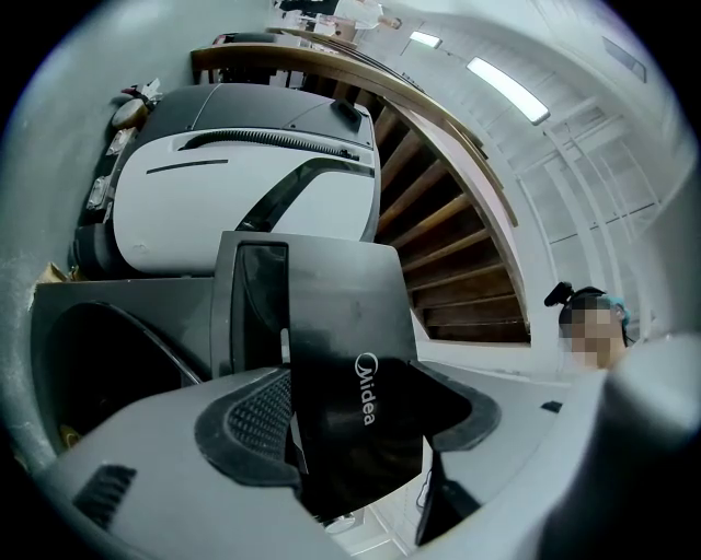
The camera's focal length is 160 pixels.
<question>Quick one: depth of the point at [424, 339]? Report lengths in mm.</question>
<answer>It's 1977 mm away.</answer>
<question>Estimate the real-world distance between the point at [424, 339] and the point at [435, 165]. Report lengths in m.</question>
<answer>approx 1.916 m</answer>
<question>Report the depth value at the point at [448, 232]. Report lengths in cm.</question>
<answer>The depth is 116.4 cm.</answer>
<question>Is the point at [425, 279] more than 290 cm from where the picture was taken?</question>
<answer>No.</answer>
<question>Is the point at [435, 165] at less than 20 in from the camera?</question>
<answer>No.</answer>
